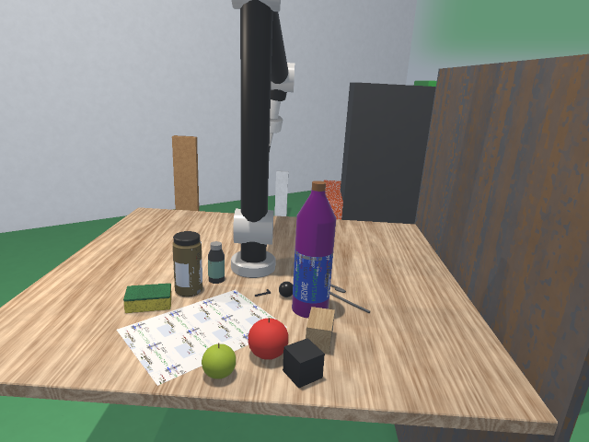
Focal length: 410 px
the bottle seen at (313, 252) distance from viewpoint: 88.2 centimetres
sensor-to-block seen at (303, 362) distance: 70.7 centimetres
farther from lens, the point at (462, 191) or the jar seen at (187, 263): the point at (462, 191)
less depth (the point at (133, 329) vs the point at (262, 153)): the point at (133, 329)
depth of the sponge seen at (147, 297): 91.7 centimetres
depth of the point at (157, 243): 130.3 centimetres
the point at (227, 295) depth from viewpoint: 101.7 centimetres
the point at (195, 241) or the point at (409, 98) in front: the point at (195, 241)
